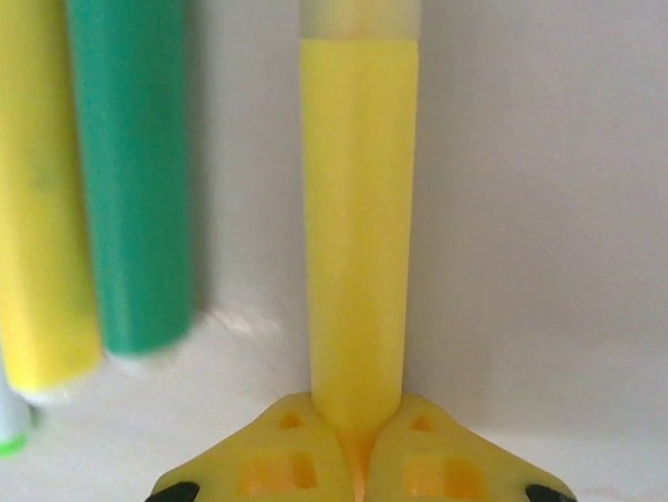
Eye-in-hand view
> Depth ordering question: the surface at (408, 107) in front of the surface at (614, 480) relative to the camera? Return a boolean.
True
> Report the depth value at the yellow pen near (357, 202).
It's 2.5in away.
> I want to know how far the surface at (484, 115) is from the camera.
The surface at (484, 115) sits about 2.9in away.
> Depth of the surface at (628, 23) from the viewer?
2.6in.
